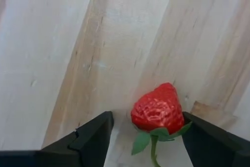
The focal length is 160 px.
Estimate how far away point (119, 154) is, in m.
0.118
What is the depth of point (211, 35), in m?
0.115
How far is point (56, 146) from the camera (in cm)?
6.0
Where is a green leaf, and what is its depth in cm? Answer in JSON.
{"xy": [181, 132], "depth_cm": 9.3}
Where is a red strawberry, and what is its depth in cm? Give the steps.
Pixel: (158, 109)
Endpoints: (131, 111), (176, 136)
Size in pixels = sqrt((176 - 131)**2 + (136 - 111)**2) = 51 px
Physical size ~ 3.1 cm
Depth = focal length * physical size / size in pixels = 160 * 3.1 / 51 = 9.7 cm
